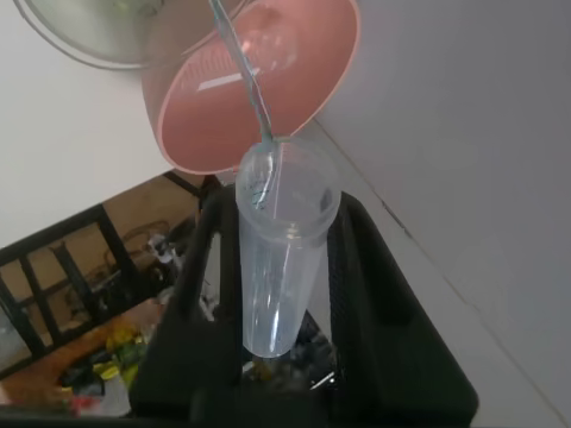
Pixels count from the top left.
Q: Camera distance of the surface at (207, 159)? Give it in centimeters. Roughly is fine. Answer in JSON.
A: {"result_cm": 29}
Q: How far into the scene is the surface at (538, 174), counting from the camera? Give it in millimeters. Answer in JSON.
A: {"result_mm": 281}
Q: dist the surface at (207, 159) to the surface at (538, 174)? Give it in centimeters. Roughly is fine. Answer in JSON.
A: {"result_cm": 23}
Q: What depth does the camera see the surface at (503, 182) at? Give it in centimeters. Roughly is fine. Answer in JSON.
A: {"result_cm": 31}
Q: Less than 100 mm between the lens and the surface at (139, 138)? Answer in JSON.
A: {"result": false}
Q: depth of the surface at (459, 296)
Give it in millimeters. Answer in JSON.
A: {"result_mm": 415}
